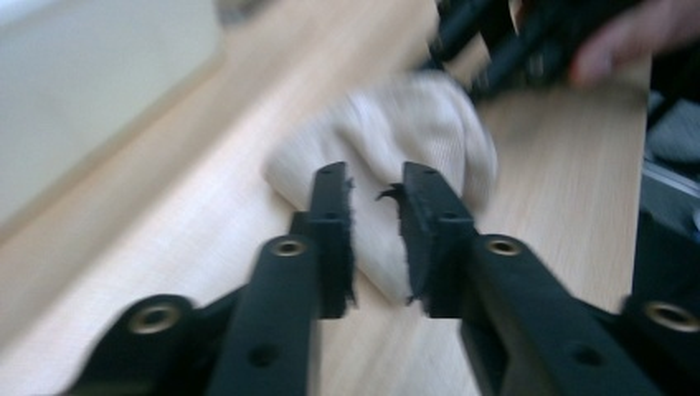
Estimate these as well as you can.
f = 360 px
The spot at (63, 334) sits 13.5 cm from the camera.
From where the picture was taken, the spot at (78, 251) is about 15.3 cm away.
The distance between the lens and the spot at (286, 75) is 22.6 cm.
